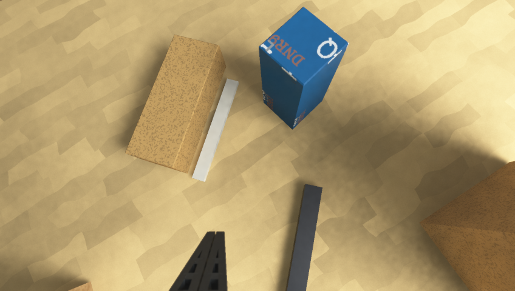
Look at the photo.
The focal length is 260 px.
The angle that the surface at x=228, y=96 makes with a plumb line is 90°.
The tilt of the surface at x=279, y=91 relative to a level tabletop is 90°.
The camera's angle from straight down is 13°.
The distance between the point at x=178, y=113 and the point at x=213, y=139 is 0.042 m.
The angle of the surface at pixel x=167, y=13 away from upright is 90°.
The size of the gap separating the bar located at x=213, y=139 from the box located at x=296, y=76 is 0.030 m.
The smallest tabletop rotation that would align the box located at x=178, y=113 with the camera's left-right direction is 73°.
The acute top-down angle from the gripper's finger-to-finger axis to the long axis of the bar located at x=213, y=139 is 73°.
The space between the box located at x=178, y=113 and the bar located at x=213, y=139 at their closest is 0.007 m.
